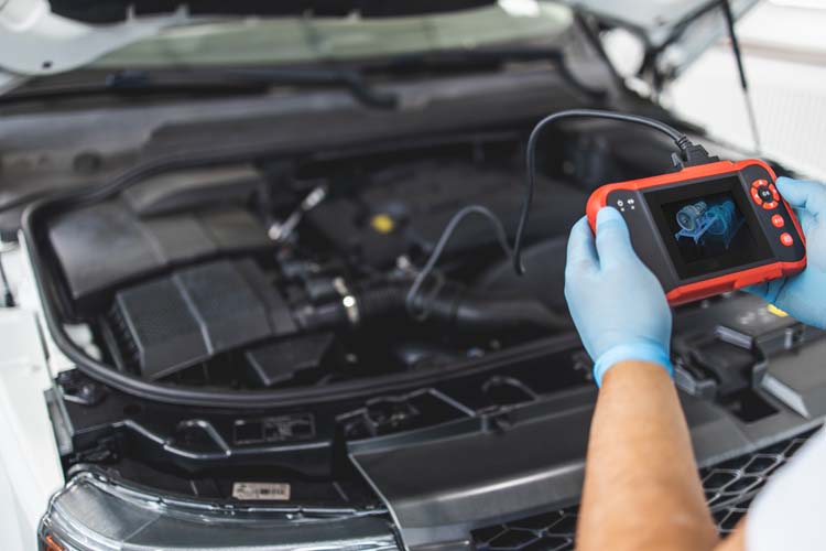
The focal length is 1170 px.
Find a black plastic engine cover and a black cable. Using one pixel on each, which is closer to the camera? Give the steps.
Black plastic engine cover: at (141, 245), depth: about 174.7 cm
Black cable: at (584, 114), depth: about 130.5 cm
Depths: 130.5 < 174.7
Closer: black cable
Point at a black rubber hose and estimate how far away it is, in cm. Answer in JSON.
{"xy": [438, 310], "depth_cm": 169.9}
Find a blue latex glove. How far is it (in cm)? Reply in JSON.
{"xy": [613, 298], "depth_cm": 121.3}
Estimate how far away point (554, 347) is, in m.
1.57
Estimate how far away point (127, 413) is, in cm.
143.7
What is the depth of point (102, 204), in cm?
184.4
